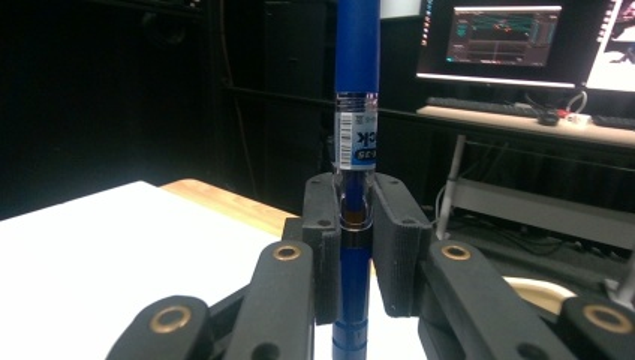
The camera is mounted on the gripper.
> How far off is the keyboard at pixel (479, 105) from whoever took this picture?
[a] 74.6cm
[b] 124.8cm
[b] 124.8cm
> Distance of the spot at (373, 20) from the lens?
[a] 14.0cm
[b] 3.7cm
[c] 7.2cm
[c] 7.2cm
> Give me the depth of the spot at (5, 96).
[a] 33.8cm
[b] 55.2cm
[c] 89.9cm
[d] 146.5cm
[c] 89.9cm
> Which object lies further away from the lens, the spot at (116, 254) or the pen at pixel (357, 74)?
[a] the spot at (116, 254)
[b] the pen at pixel (357, 74)
[a] the spot at (116, 254)
> Is the spot at (96, 78) less than 60cm out from the lens?
[a] No
[b] Yes
[a] No
> What is the depth value of the spot at (617, 200)?
[a] 152.2cm
[b] 264.6cm
[a] 152.2cm
> Which is the far one, the spot at (41, 231) or the spot at (175, 191)?
[a] the spot at (175, 191)
[b] the spot at (41, 231)
[a] the spot at (175, 191)
> In three-dimensional space, how far apart are the spot at (96, 78) and the pen at pixel (357, 74)?
[a] 128.4cm
[b] 214.4cm
[c] 46.1cm
[d] 76.9cm
[a] 128.4cm
